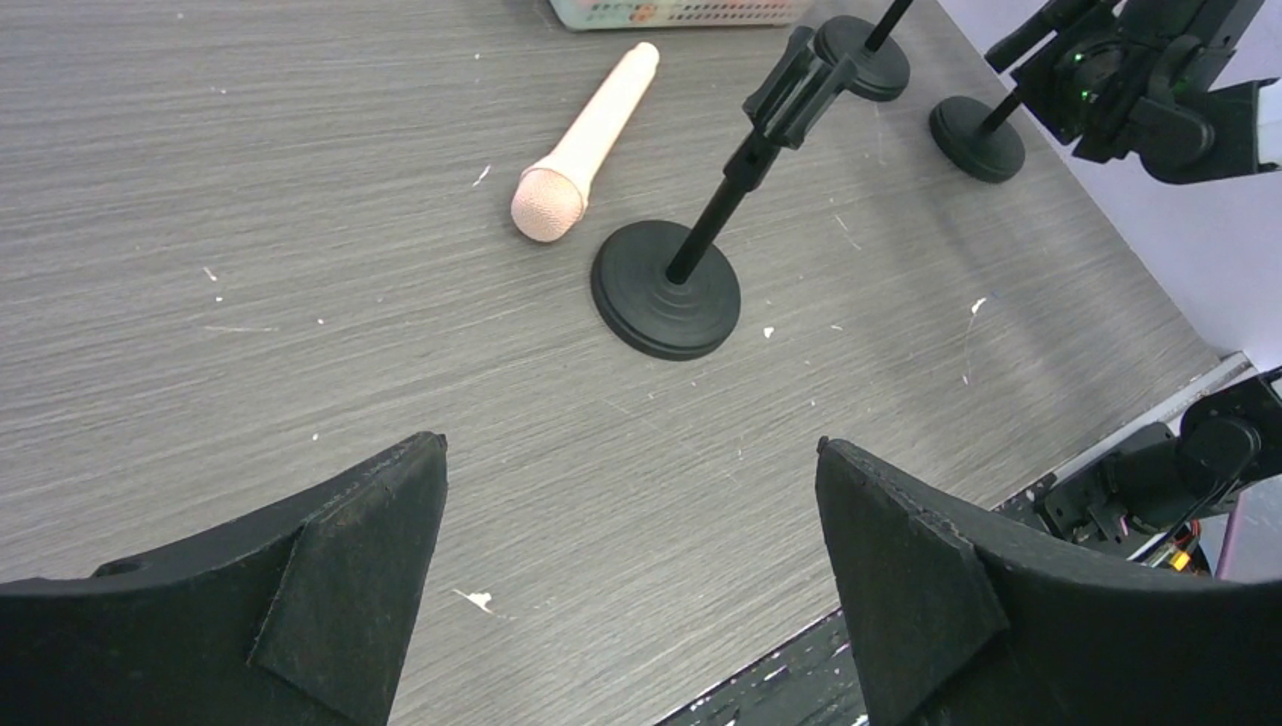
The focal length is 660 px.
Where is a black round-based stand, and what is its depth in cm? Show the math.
Location: (675, 318)
Endpoints: (602, 247), (728, 335)
Apparent size = sqrt((728 - 602)^2 + (335 - 247)^2) = 154 px
Real size ≈ 10.8 cm
Depth = focal length * real size / apparent size = 660 * 10.8 / 154 = 46.3 cm
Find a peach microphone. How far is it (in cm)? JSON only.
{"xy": [549, 203], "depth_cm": 43.3}
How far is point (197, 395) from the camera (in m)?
0.349
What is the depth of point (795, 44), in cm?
30.0
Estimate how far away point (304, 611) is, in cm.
8.5
